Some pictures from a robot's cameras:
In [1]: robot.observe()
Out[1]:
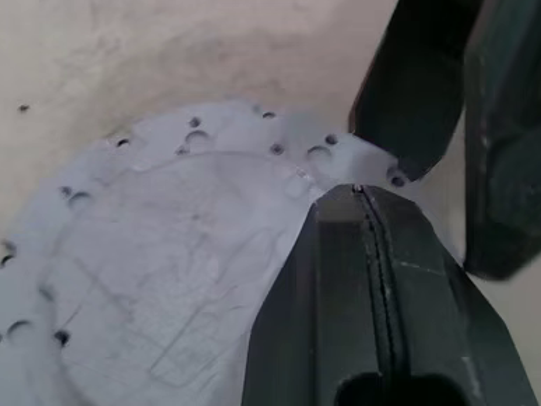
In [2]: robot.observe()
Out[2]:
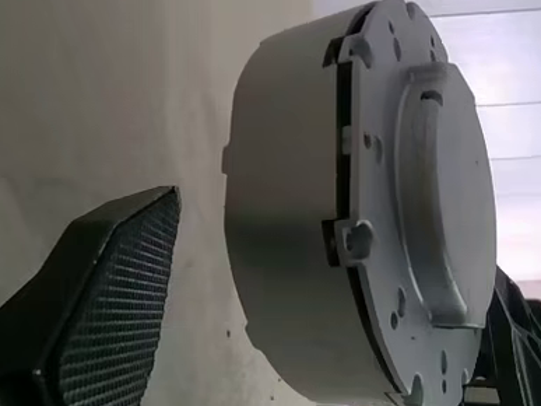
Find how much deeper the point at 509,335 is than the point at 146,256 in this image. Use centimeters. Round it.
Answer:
Around 7 cm, I think.
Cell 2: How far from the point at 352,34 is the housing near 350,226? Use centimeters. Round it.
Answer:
roughly 3 cm
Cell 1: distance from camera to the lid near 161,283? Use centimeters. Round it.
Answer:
That's 11 cm.
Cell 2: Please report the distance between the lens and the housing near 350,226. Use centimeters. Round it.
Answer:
That's 8 cm.
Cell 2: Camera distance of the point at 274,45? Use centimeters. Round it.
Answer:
Somewhere near 10 cm.
